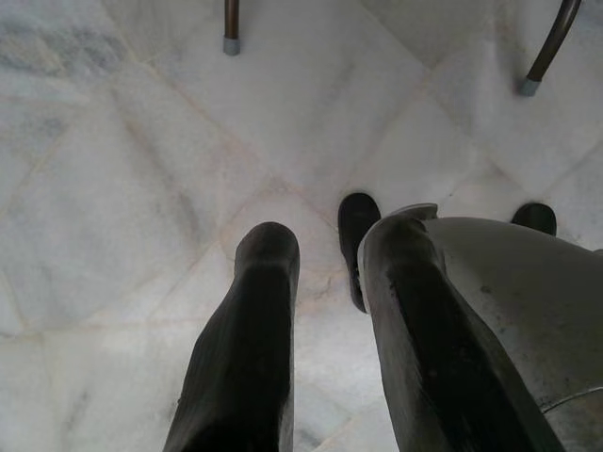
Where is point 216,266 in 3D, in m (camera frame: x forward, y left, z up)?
(0.617, 0.141, -0.067)

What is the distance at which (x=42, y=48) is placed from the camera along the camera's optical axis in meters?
0.602

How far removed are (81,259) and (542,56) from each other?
29.29 inches

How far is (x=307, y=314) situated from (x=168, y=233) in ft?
0.850

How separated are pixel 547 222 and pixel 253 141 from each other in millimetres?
463

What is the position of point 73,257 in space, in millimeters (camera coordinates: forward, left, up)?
(623, 375, -53)

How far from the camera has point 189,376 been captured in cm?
6.7

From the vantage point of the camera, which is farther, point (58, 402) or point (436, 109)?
point (58, 402)

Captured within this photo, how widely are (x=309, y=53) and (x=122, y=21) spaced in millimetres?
294

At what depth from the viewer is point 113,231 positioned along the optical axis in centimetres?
61.6

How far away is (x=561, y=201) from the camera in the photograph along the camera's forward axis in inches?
23.27

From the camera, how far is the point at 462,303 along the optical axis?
0.069 meters

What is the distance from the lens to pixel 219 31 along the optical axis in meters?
0.586

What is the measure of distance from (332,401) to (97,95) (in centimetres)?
61.9

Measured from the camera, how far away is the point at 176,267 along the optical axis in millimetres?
619

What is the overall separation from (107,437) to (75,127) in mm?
518

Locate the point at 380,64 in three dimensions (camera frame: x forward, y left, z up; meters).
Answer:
(0.584, -0.116, 0.245)

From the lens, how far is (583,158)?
591mm

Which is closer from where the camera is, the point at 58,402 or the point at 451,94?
the point at 451,94

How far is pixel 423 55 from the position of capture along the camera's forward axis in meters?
0.583
